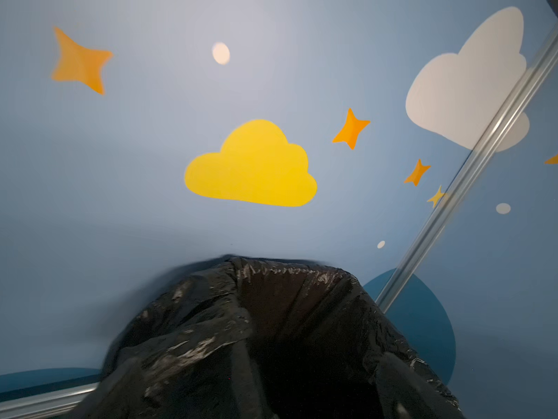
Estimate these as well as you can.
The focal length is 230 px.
Q1. Which lies at the greater depth: the spot at x=179, y=144 or the spot at x=175, y=67?
A1. spot at x=179, y=144

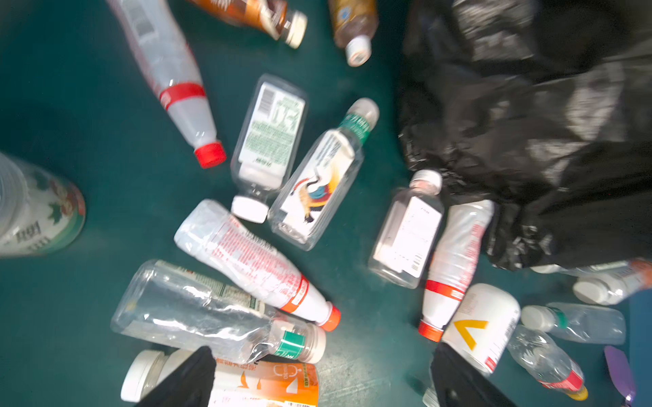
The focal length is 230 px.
Q2. Which lies at the greater depth: the spot at x=234, y=85 or the spot at x=536, y=360?
A2. spot at x=536, y=360

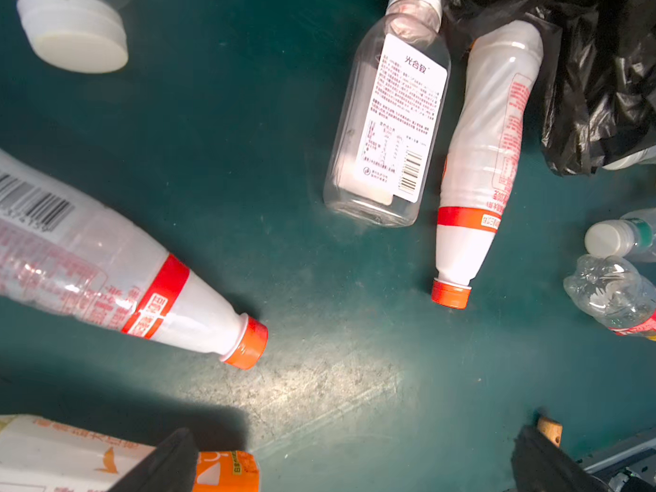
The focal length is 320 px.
Q3. Which lies at the greater depth: the spot at x=65, y=143 or the spot at x=407, y=329?
A3. spot at x=407, y=329

